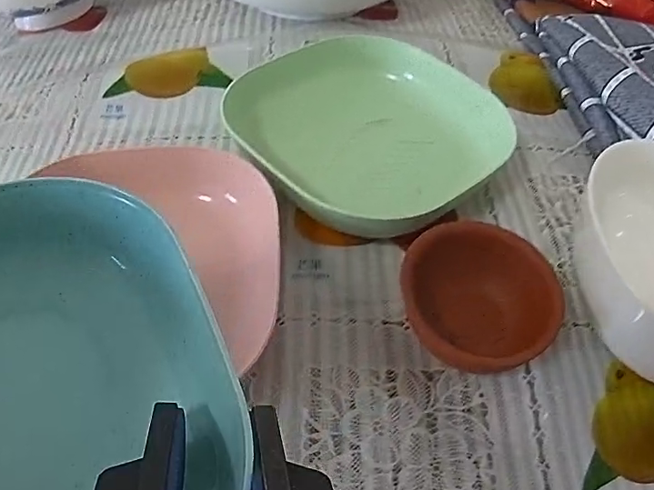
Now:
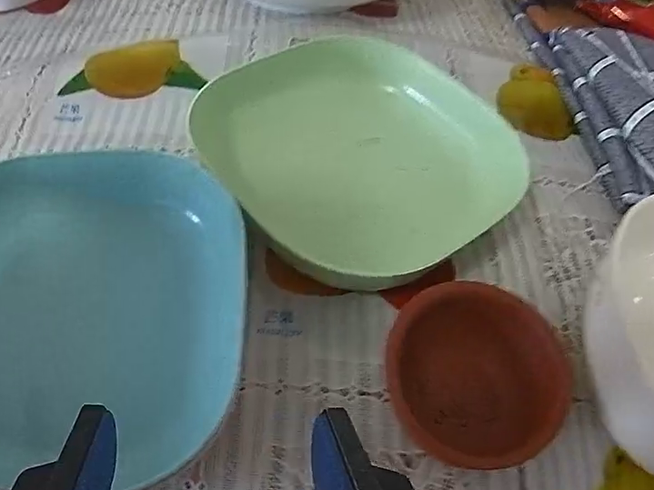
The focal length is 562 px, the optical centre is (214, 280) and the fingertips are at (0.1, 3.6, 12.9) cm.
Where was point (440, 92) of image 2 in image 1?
[436, 76]
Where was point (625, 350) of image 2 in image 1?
[611, 276]
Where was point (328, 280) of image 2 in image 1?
[350, 230]
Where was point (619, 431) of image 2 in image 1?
[616, 345]
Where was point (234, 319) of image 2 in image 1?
[270, 278]
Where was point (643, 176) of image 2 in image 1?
[622, 135]
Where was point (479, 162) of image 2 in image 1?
[472, 131]
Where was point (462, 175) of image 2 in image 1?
[458, 142]
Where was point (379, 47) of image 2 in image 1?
[381, 42]
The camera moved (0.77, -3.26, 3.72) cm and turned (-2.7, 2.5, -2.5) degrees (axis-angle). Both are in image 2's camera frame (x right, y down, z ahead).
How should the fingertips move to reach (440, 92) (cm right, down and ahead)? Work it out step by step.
Match in image 1: (436, 76)
Lens distortion: too large to triangulate
Depth: about 26.8 cm
Right of the camera: about 11.9 cm
Down from the camera: about -9.9 cm
From the fingertips = (right, down, depth) - fingertips = (11.9, -9.9, 26.8) - (0.1, 3.6, 12.9) = (11.8, -13.5, 13.9) cm
Between the fingers? no
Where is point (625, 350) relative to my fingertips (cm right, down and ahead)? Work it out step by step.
Match in image 1: (611, 276)
Lens distortion: too large to triangulate
Depth: about 14.6 cm
Right of the camera: about 13.4 cm
Down from the camera: about 2.3 cm
From the fingertips = (right, down, depth) - fingertips = (13.4, 2.3, 14.6) - (0.1, 3.6, 12.9) = (13.3, -1.3, 1.7) cm
Between the fingers? no
